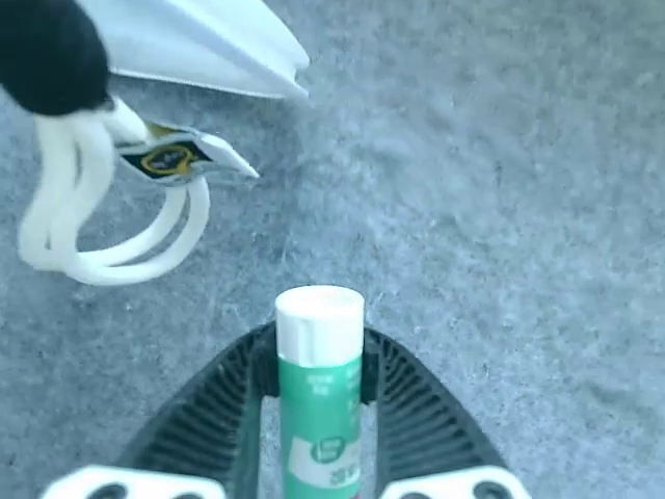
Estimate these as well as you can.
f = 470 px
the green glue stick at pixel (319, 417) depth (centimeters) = 11.2
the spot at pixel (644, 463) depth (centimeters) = 21.8
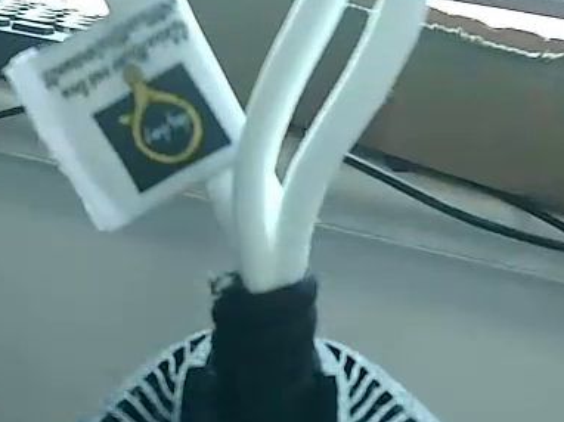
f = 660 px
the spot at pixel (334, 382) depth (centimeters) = 11.3
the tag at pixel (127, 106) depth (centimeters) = 10.3
